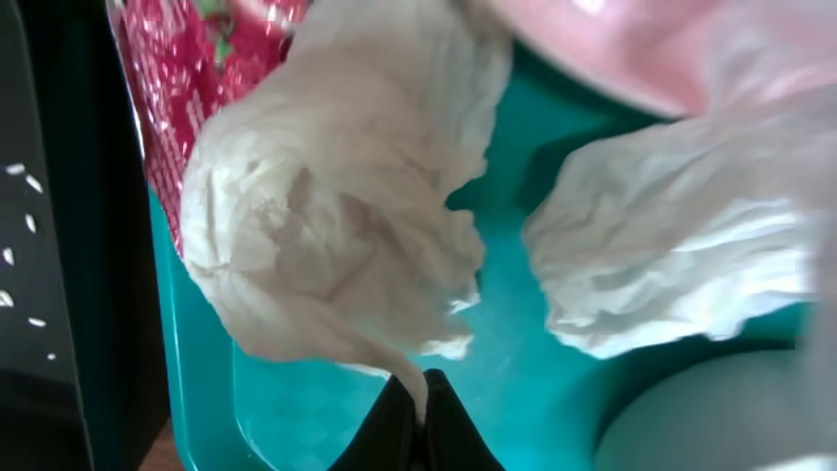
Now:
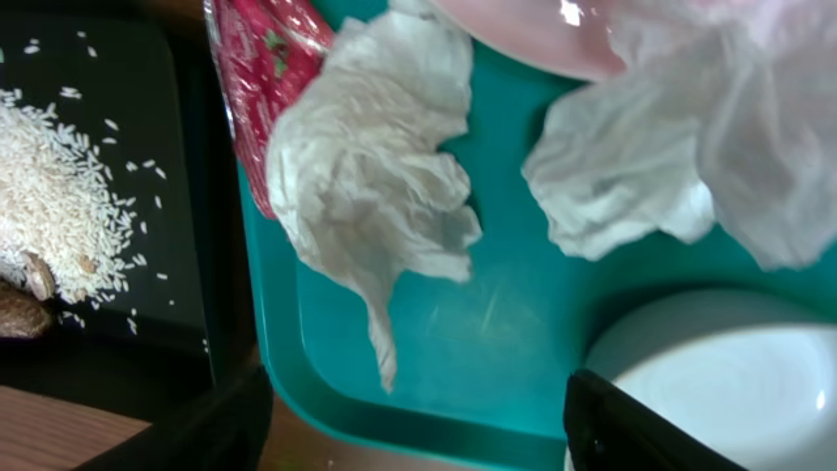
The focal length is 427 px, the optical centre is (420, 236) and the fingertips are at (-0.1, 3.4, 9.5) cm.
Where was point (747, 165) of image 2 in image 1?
out of view
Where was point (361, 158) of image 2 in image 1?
[348, 199]
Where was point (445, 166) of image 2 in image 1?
[457, 227]
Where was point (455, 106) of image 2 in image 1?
[476, 132]
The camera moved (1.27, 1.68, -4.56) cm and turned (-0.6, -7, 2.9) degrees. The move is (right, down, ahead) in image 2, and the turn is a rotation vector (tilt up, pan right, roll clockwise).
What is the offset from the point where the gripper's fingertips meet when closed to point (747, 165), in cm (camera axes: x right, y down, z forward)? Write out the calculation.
Match in image 1: out of view, so can't triangulate
Estimated depth ~ 11.1 cm
Right of the camera = (x - centre x) * depth / focal length = (747 - 420) * 11.1 / 427 = 8.5 cm
Down from the camera = (y - centre y) * depth / focal length = (165 - 236) * 11.1 / 427 = -1.8 cm
Offset = (right, down, depth) - fingertips = (8.5, -1.8, 11.1) - (-0.1, 3.4, 9.5) = (8.6, -5.2, 1.6) cm
Would closing now pinch that exact spot? no
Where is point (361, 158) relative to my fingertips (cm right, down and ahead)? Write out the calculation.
Match in image 1: (348, 199)
Lens distortion: small
With the camera's turn undone = (348, 199) rotated by (0.6, 7, -2.9) degrees = (399, 197)
Shift in y = 197 - 158 = 39 px
Pixels from centre = 197 - 236 = -39 px
Depth = (focal length * move down - pixels from centre * move ahead) / shift = (427 * 1.68 - (-39) * (-4.56)) / 39 = (717.36 - 177.84) / 39 = 539.52 / 39 = 13.8 cm
Right of the camera = (x - centre x) * depth / focal length = (361 - 420) * 13.8 / 427 = -1.9 cm
Down from the camera = (y - centre y) * depth / focal length = (158 - 236) * 13.8 / 427 = -2.5 cm
Offset = (right, down, depth) - fingertips = (-1.9, -2.5, 13.8) - (-0.1, 3.4, 9.5) = (-1.8, -5.9, 4.3) cm
Would closing now pinch that exact spot? no
